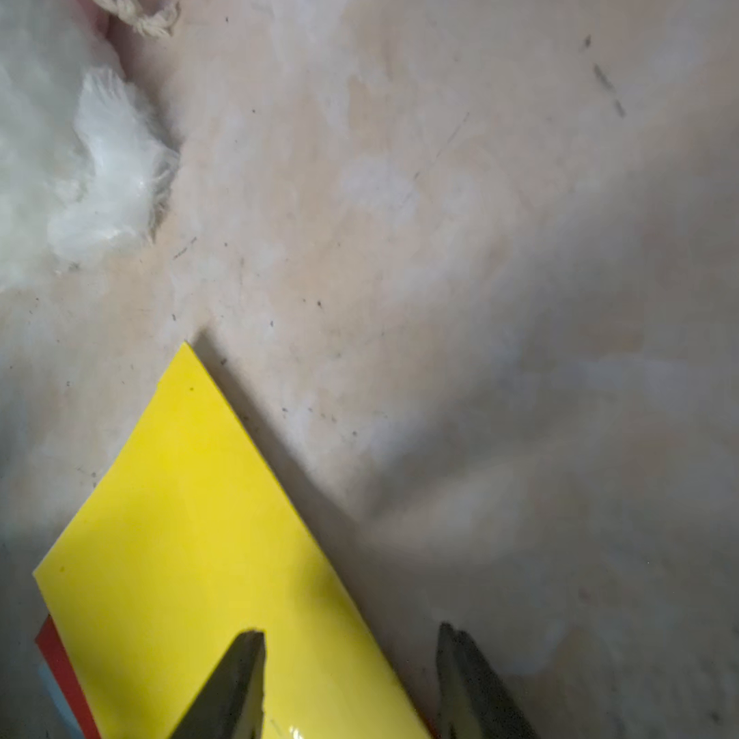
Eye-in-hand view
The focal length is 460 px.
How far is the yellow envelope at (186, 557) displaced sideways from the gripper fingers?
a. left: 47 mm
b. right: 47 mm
a
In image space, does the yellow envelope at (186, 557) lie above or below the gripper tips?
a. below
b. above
b
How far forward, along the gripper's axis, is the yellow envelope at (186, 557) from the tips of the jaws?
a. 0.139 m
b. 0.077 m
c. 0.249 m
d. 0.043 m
d
